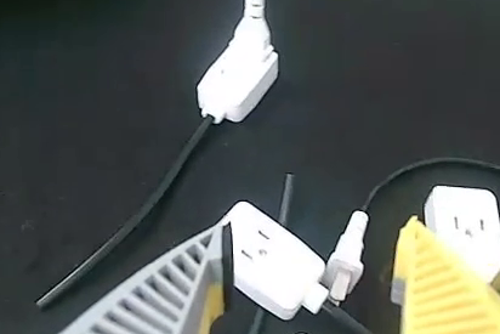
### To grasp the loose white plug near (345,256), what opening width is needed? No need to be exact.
Around 13 mm, I'd say.

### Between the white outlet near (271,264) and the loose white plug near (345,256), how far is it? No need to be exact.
Best guess: 33 mm.

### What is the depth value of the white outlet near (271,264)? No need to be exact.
The camera is 235 mm from the white outlet near (271,264).

